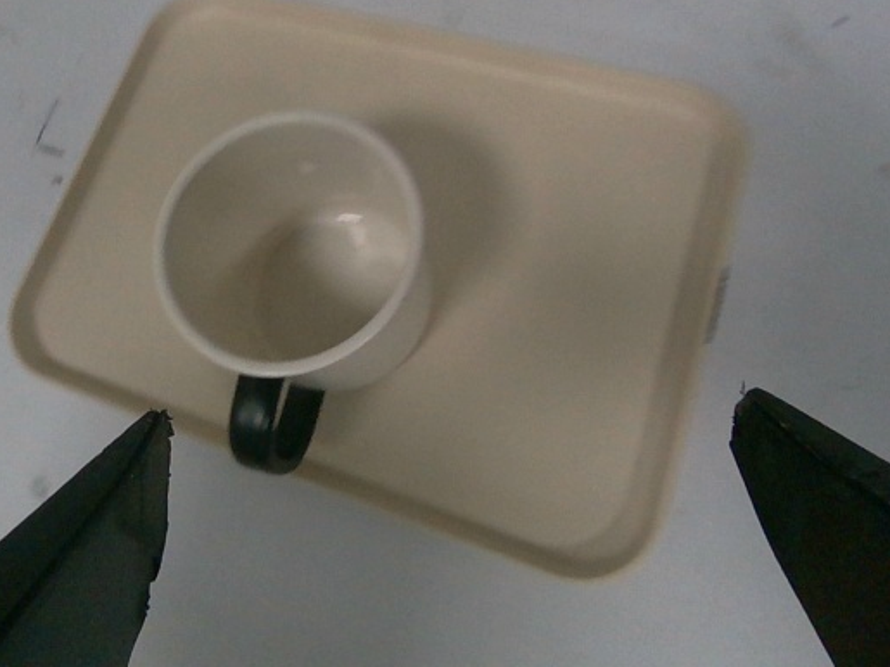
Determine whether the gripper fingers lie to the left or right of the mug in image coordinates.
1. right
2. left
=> 1
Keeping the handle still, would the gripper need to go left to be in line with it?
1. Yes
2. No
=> 1
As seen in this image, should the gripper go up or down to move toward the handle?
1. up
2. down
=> 2
